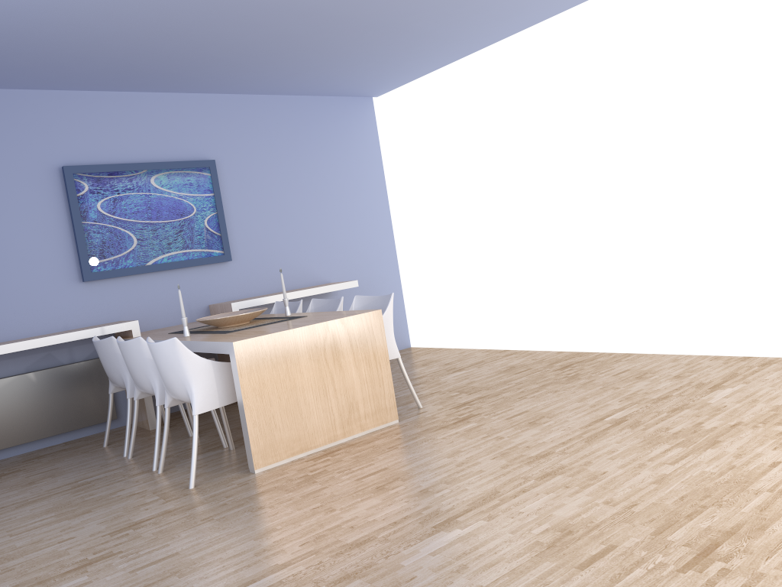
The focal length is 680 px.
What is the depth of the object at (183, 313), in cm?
441.8
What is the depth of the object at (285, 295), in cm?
488.1
